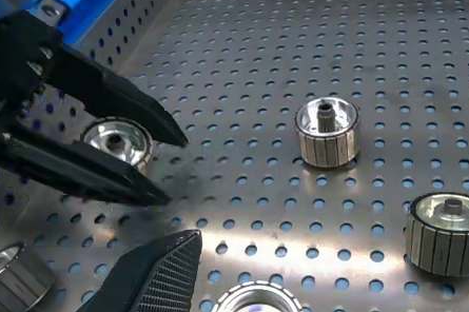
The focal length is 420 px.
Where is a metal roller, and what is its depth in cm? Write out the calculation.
Pixel: (326, 121)
Endpoints: (298, 133), (359, 131)
Size in the image = √((359 − 298)² + (133 − 131)²) = 61 px
Actual size ≈ 3.6 cm
Depth = focal length × actual size / size in the image = 420 × 3.6 / 61 = 24.8 cm
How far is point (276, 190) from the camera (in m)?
0.25
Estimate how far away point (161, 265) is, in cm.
7.8
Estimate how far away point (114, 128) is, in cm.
22.7
